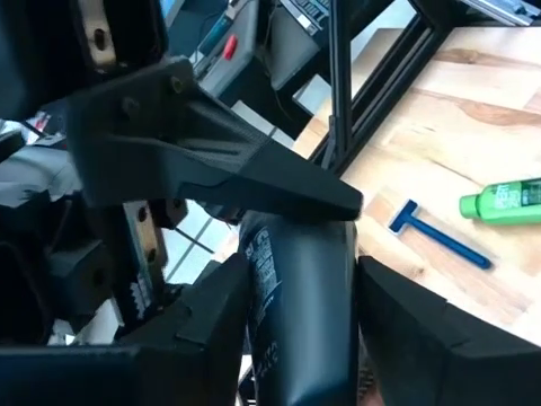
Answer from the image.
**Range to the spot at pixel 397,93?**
The depth is 512 mm.

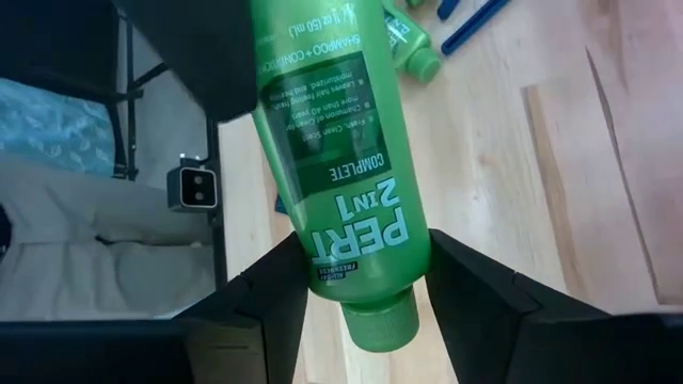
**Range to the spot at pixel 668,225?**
The depth is 204 mm.

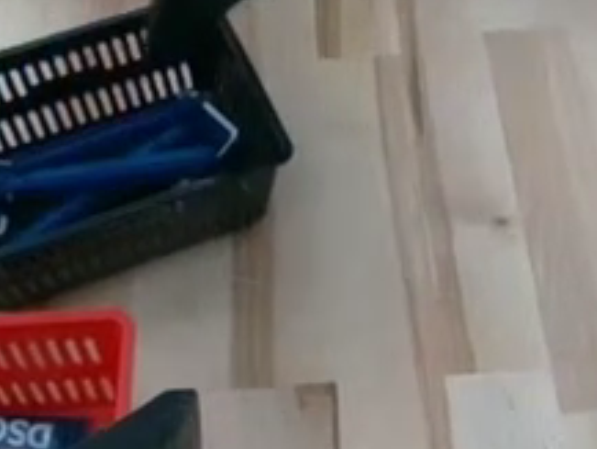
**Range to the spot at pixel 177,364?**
The depth is 370 mm.

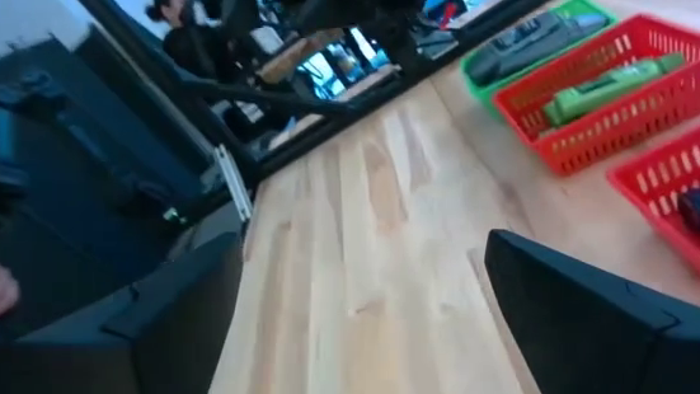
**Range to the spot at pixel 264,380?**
The depth is 413 mm.

